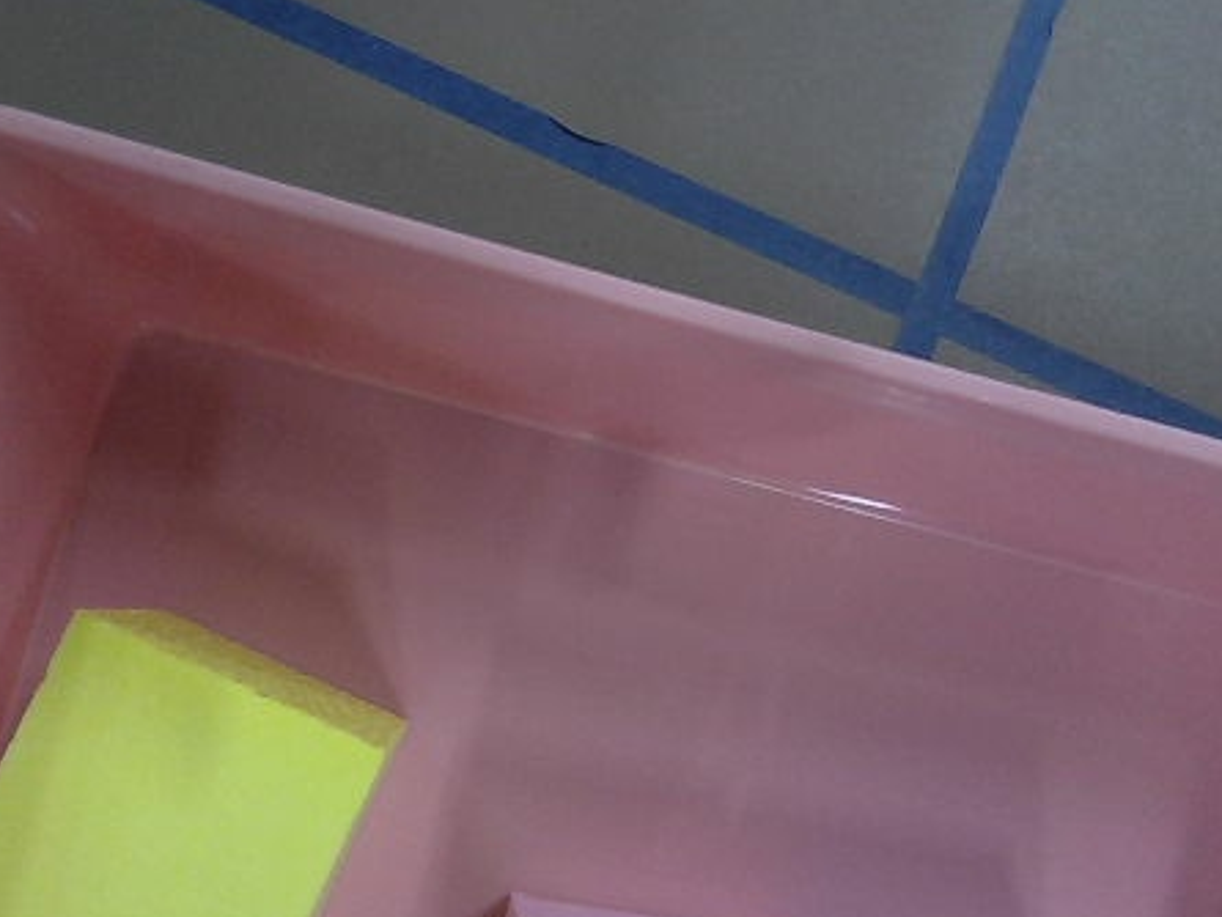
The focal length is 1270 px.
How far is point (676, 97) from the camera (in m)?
0.312
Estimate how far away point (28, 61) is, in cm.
30.0
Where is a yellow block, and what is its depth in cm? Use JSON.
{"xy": [152, 844], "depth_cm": 22.5}
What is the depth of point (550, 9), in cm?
31.2
